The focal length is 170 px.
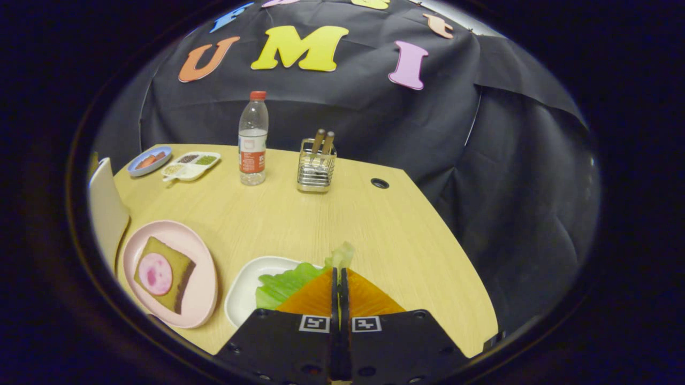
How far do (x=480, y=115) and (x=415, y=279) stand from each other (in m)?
0.841

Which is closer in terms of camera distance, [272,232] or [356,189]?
[272,232]

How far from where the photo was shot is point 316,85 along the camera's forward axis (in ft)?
1.711

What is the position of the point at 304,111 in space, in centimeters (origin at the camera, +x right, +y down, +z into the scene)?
(-16.6, -37.2, 57.6)

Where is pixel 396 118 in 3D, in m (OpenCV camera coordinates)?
(0.211, -0.375, 0.647)

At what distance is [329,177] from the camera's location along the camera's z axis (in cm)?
37.7

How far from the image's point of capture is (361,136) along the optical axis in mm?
683

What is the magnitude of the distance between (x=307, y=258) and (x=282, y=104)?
624 mm

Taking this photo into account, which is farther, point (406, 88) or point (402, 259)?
point (406, 88)

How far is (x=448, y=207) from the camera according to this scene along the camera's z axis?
744mm

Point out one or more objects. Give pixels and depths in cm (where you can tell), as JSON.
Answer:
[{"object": "water bottle", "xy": [253, 140]}, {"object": "wooden table", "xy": [374, 224], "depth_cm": 33.2}, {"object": "leafy greens", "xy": [286, 283]}, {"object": "white tray", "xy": [243, 291], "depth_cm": 15.2}, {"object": "white divided dish", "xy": [191, 165]}, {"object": "pink plate", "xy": [200, 267]}]

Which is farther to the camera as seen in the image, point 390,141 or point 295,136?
point 390,141

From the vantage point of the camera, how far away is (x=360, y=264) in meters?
0.244

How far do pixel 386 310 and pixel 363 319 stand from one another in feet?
0.067

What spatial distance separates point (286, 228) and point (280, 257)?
7.8cm

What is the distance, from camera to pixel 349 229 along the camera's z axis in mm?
308

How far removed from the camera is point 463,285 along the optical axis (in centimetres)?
22.1

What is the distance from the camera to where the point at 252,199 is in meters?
0.315
